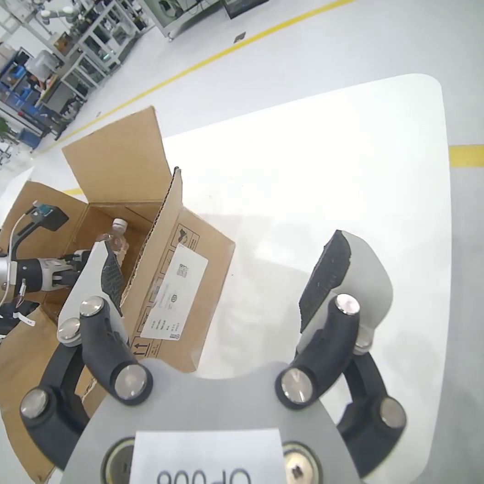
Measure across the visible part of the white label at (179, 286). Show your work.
Real size ≈ 12.3 cm
Opposite edges: (159, 339), (193, 251)
Apparent size = √((193 - 159)² + (339 - 251)²) = 94 px
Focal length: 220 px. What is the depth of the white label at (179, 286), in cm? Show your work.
Distance = focal length · real size / apparent size = 220 · 12.3 / 94 = 28.8 cm
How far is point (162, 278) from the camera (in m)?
0.272
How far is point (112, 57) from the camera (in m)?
3.786
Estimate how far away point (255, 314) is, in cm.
33.5
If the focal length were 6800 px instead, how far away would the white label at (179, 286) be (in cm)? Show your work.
Distance = focal length · real size / apparent size = 6800 · 12.3 / 94 = 889.8 cm
